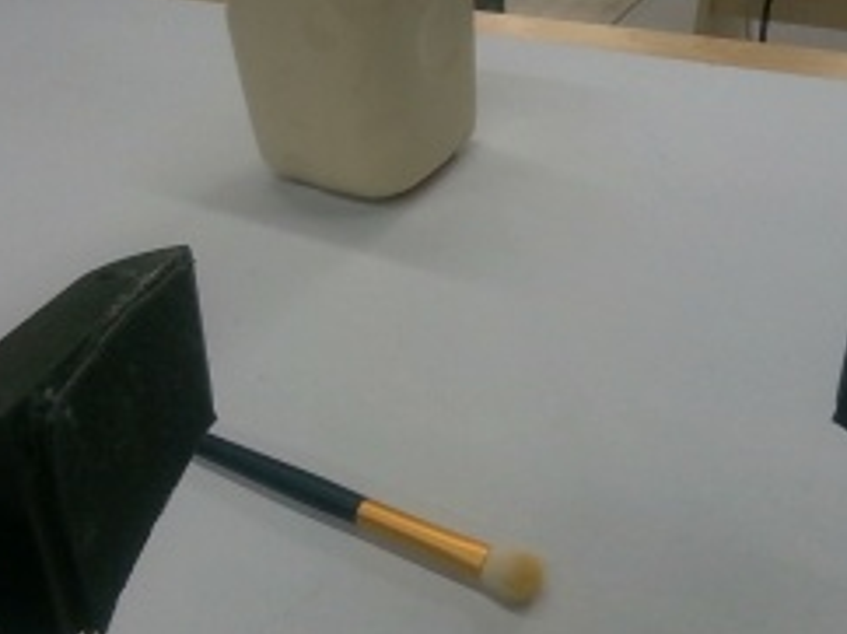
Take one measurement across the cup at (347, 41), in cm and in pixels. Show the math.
Actual size ≈ 9.5 cm
Opposite edges: (232, 45), (470, 38)
Size in pixels = sqrt((470 - 232)^2 + (45 - 38)^2) = 238 px
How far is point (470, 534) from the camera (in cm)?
19.2
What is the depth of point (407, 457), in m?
0.213
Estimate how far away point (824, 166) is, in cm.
32.8
